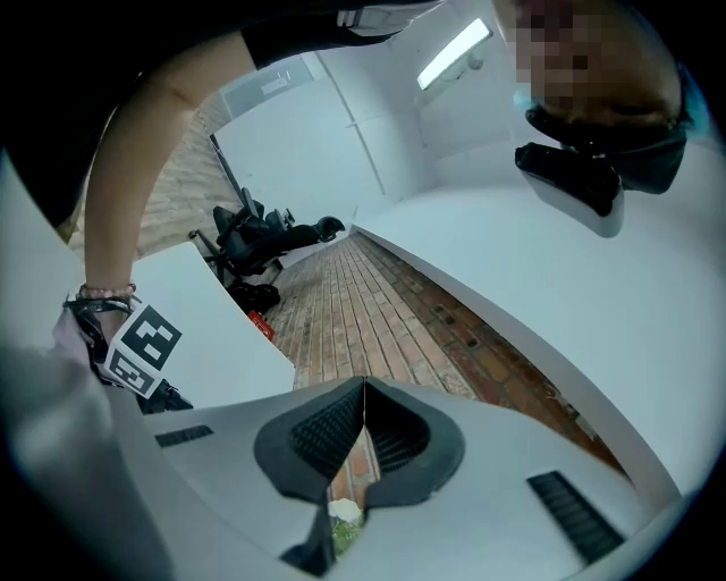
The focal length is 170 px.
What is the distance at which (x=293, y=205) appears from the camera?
2535mm

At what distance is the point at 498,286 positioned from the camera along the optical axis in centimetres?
37.6

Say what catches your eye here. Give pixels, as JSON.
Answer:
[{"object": "ceiling light", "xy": [455, 51]}]

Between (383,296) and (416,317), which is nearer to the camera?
(416,317)

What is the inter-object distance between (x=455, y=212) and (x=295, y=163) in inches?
101.90

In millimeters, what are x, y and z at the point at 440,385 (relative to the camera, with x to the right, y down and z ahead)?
(194, 240, 383)

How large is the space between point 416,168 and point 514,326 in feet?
10.681

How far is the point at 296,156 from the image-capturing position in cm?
220.0

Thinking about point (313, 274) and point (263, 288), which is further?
point (313, 274)

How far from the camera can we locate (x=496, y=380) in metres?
0.322

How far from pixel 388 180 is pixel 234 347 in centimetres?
311.8

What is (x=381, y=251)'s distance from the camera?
1411mm

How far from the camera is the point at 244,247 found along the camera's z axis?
1038 mm

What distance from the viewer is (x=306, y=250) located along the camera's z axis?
273.8 centimetres

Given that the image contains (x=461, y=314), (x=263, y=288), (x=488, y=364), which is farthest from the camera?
(x=263, y=288)

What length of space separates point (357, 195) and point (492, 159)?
6.647 feet

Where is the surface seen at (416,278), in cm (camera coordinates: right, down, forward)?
(26.5, -6.4, 84.0)

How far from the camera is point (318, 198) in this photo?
2563 millimetres
